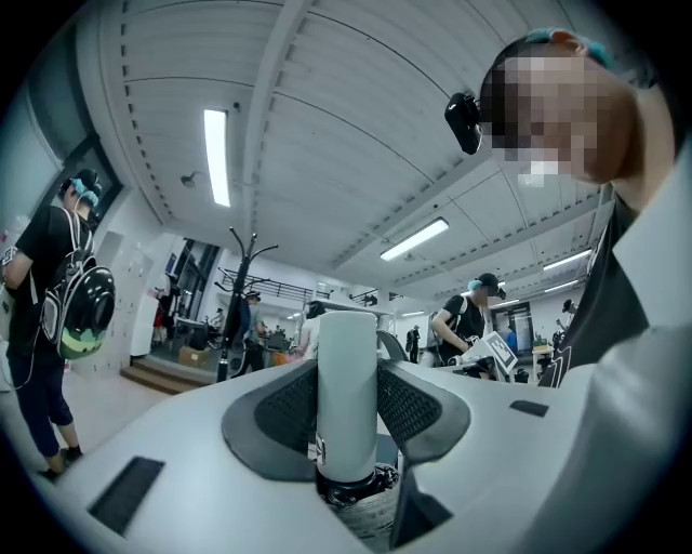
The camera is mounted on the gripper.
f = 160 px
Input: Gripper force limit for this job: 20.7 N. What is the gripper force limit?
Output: The gripper force limit is 20.7 N.
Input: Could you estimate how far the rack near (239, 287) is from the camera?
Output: ~0.82 m
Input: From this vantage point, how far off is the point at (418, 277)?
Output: ~3.94 m
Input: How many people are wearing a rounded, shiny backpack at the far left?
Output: One person
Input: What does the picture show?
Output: A fisheye view over a pale machine body in a bright indoor workspace, with several people standing or working around it and a dark coat stand in the background.
